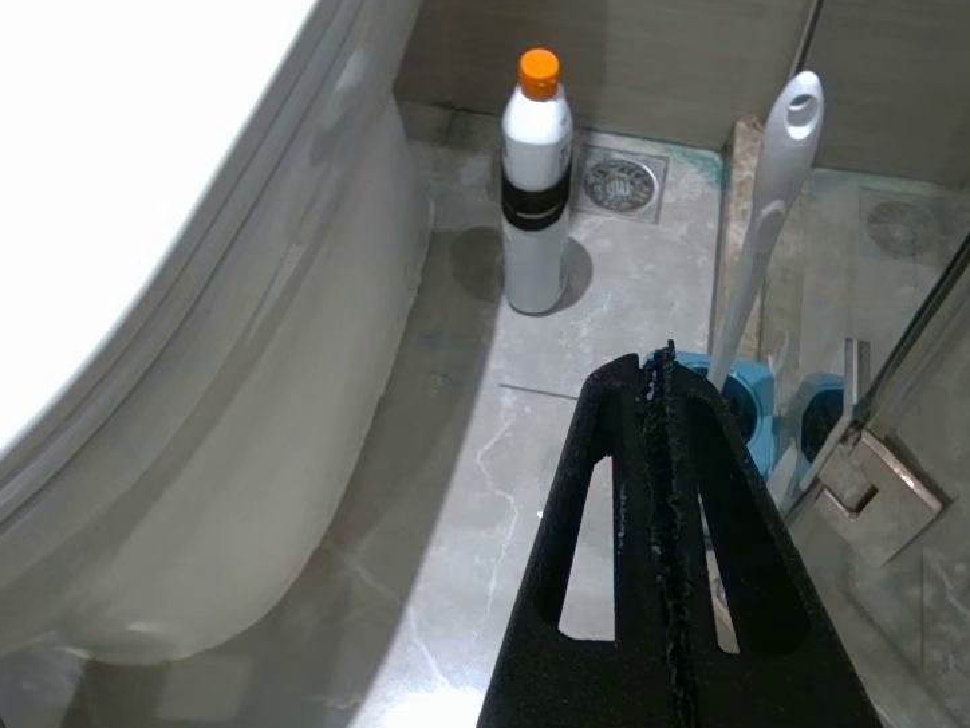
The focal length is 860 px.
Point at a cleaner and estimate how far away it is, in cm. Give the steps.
Location: (536, 185)
Endpoints: (500, 181), (570, 181)
Size in pixels = 570 − 500 = 70 px
Real size ≈ 5.6 cm
Depth = focal length × real size ÷ size in pixels = 860 × 5.6 ÷ 70 = 68.8 cm
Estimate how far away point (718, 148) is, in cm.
92.2
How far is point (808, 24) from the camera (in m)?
0.758
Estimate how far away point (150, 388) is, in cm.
36.2
